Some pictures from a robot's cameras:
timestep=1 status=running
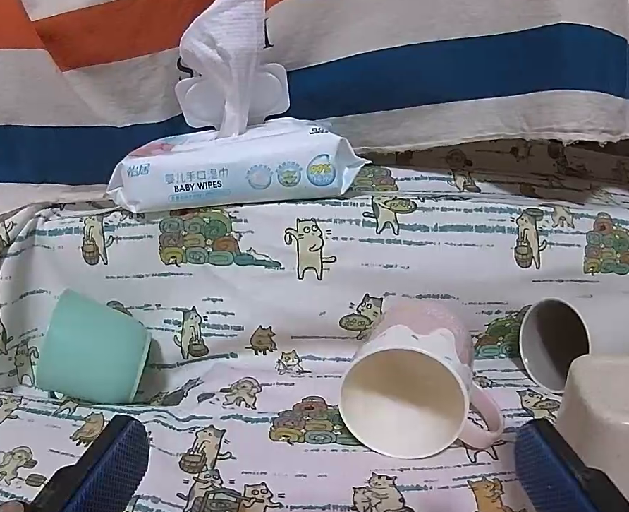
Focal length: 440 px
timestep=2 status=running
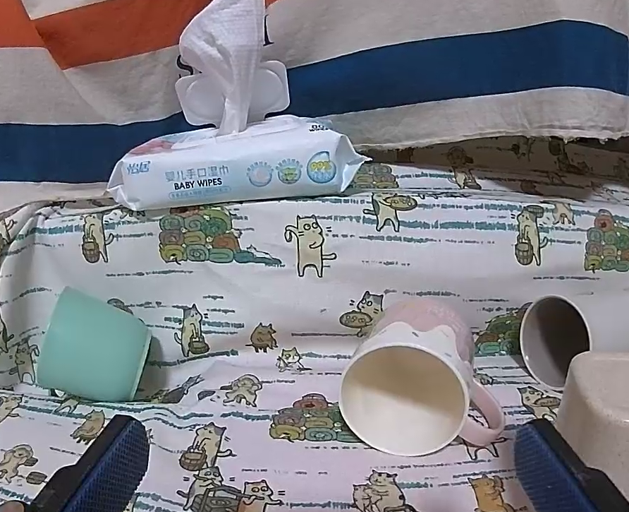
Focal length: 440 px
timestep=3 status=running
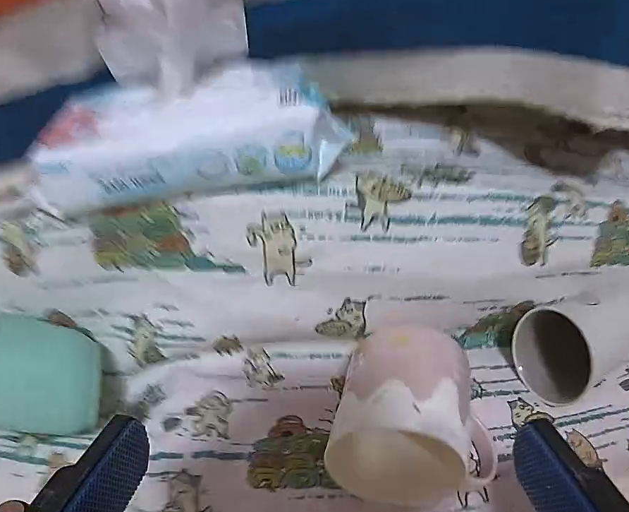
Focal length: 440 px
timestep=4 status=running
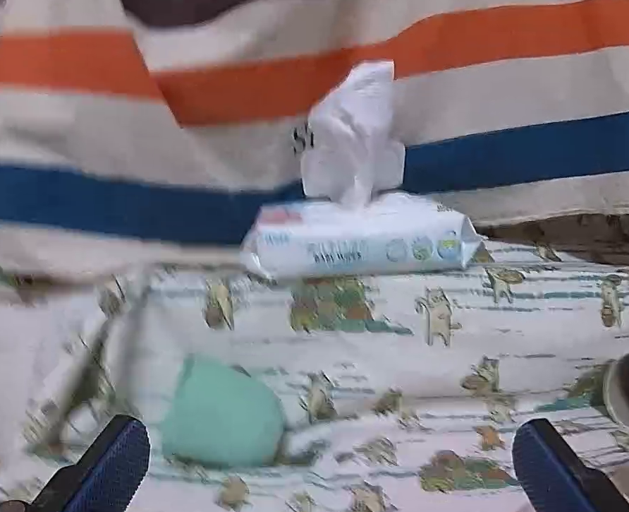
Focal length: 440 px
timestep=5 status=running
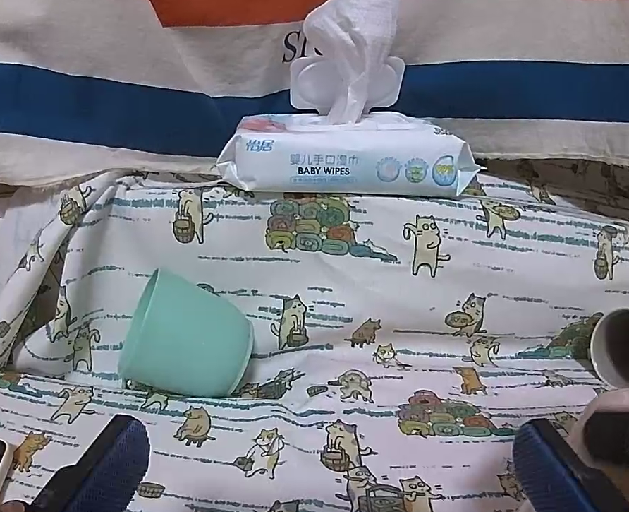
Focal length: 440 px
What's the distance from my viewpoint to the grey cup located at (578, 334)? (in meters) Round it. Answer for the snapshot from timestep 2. 0.36 m or so.
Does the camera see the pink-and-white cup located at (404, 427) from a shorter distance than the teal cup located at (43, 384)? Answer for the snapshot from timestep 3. Yes
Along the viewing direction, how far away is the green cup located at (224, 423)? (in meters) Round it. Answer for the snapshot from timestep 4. Close to 0.33 m.
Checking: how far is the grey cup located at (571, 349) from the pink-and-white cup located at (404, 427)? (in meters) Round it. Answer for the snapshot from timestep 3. Just about 0.23 m.
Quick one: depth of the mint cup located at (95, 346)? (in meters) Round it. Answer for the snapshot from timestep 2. Its depth is about 0.32 m.
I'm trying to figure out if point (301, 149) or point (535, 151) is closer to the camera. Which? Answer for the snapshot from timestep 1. The nearer one is point (301, 149).
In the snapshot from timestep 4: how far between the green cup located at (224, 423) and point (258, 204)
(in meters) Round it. My estimate is 0.23 m.
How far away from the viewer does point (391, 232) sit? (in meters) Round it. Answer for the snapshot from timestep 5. About 0.36 m from the camera.
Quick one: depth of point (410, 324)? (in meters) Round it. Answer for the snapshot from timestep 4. Looks like 0.39 m.
